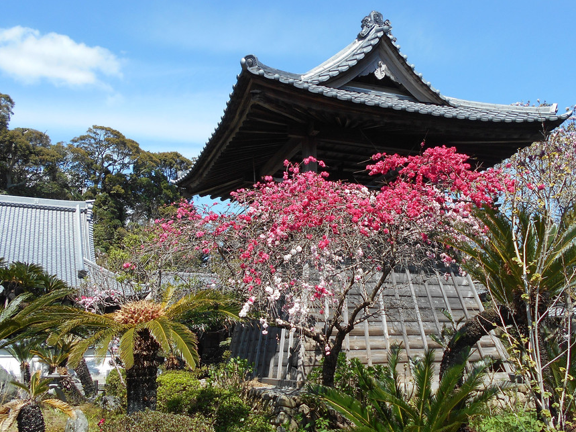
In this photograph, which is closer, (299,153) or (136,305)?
(136,305)

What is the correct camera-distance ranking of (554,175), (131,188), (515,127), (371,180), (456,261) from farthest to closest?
(131,188) > (371,180) > (515,127) > (456,261) > (554,175)

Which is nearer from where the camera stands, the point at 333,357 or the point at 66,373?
the point at 333,357

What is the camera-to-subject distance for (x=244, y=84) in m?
6.79

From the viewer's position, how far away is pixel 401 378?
705cm

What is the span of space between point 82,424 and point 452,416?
19.7ft

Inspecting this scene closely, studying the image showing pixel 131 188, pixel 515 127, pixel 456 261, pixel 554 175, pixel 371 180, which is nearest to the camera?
pixel 554 175

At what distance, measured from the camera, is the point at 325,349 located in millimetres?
5946

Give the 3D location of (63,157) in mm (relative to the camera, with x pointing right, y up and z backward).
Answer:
(-19209, 5017, -37657)

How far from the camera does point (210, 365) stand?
33.8 ft

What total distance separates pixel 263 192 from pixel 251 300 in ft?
6.55

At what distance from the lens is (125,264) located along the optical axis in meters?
7.84

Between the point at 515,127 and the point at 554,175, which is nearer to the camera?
the point at 554,175

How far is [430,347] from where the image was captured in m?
7.48

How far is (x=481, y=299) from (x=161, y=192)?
34160 mm

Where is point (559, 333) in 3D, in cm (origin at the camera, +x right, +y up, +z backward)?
(410, -178, -674)

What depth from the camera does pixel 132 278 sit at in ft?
30.2

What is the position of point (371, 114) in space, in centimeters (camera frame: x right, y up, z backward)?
(142, 173, -756)

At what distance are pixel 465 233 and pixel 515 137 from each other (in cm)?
414

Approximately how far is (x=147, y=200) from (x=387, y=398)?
3667 cm

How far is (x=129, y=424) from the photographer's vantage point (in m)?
4.96

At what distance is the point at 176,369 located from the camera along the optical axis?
10281mm

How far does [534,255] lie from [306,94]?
13.1ft
